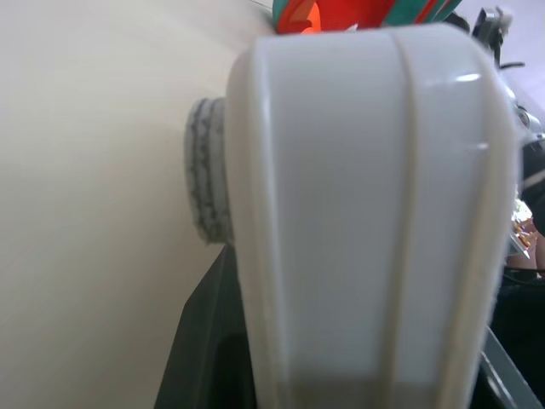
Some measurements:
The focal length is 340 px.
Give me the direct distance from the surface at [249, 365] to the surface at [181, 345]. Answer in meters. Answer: 0.013 m
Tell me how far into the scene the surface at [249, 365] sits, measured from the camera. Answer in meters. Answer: 0.061 m
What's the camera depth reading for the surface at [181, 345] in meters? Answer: 0.061 m
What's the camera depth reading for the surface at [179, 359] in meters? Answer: 0.059 m
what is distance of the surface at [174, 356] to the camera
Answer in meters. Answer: 0.060 m
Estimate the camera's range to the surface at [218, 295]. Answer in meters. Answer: 0.066 m
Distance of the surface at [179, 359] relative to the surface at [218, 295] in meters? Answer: 0.013 m
